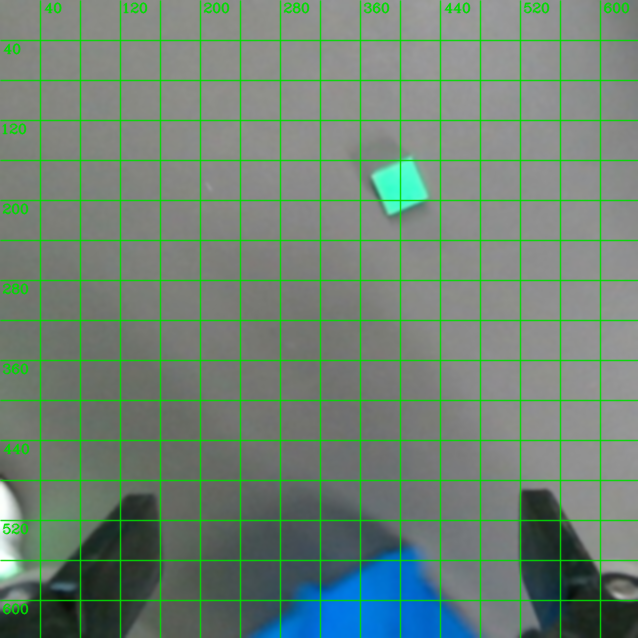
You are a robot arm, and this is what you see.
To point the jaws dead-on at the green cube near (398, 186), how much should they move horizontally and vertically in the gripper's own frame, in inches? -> 1.0 inches right, 4.9 inches up
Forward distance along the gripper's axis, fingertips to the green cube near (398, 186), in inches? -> Approx. 14.1 inches
